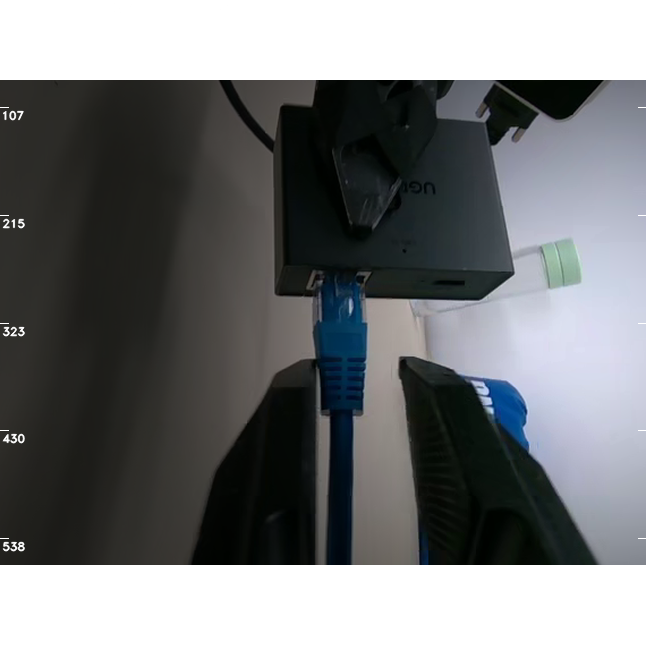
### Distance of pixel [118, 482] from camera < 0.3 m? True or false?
true

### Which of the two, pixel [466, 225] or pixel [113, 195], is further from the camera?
pixel [113, 195]

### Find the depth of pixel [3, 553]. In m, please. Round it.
about 0.13 m

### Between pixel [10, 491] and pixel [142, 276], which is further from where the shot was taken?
pixel [142, 276]

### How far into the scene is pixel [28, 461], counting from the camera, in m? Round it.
about 0.14 m

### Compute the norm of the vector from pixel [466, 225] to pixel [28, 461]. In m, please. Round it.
about 0.15 m

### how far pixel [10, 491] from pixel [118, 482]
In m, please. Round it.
about 0.04 m

